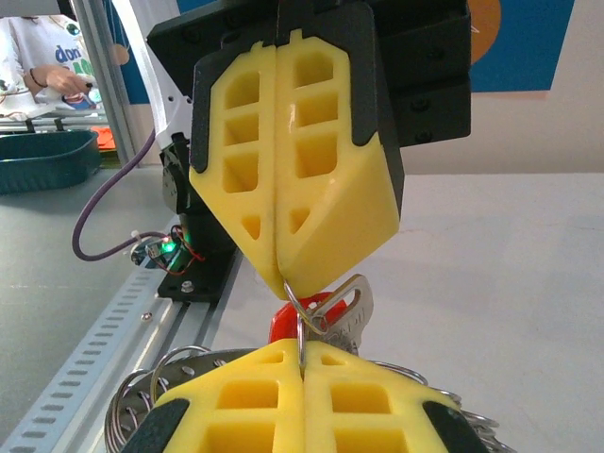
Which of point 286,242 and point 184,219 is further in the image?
point 184,219

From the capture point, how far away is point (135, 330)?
360 mm

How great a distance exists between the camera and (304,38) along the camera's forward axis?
96 millimetres

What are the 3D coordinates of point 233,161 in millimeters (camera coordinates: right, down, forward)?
(-17, -16, 93)

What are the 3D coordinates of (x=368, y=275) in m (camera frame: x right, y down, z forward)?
(0.077, 0.055, 0.419)

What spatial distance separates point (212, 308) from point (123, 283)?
0.401ft

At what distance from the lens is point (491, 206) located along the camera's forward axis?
21.60 inches

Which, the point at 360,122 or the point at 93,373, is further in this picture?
the point at 93,373

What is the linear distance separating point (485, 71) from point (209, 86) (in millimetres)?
669

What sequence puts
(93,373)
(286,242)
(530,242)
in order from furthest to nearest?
(530,242) → (93,373) → (286,242)

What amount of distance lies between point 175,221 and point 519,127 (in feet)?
2.049

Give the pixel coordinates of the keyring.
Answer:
(300, 311)

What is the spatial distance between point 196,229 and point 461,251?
31.8 centimetres

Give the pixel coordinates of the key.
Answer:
[352, 308]

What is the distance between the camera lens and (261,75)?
0.314 ft

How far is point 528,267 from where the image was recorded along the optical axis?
41.8 centimetres

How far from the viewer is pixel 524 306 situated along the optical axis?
14.33 inches

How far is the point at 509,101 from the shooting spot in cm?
65.2

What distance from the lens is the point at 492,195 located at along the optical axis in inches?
22.83
